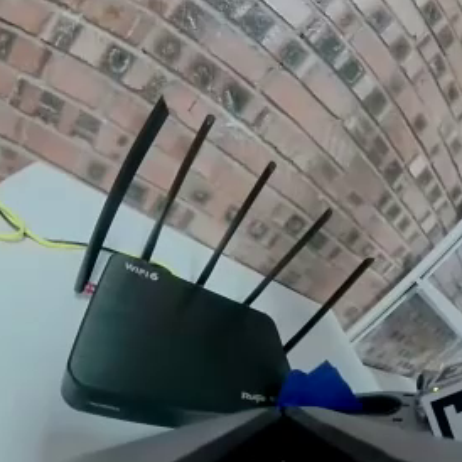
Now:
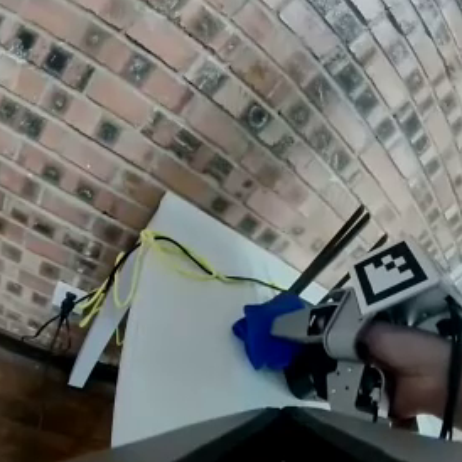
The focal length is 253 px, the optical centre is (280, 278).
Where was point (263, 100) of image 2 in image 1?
[123, 40]
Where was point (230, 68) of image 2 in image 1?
[84, 17]
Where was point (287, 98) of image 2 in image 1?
[150, 33]
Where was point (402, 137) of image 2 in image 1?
[319, 62]
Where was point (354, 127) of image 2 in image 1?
[247, 54]
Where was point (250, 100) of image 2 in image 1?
[108, 44]
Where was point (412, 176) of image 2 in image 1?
[347, 114]
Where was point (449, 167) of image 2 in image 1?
[401, 103]
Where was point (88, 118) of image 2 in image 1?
out of view
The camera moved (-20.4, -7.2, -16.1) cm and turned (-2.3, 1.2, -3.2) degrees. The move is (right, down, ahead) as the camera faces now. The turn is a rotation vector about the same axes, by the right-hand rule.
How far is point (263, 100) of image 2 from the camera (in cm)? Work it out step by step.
In image 1: (123, 40)
Lens distortion: too large to triangulate
Estimated depth ≈ 41.7 cm
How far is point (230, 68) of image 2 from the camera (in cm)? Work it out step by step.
In image 1: (84, 17)
Lens distortion: too large to triangulate
Estimated depth ≈ 36.6 cm
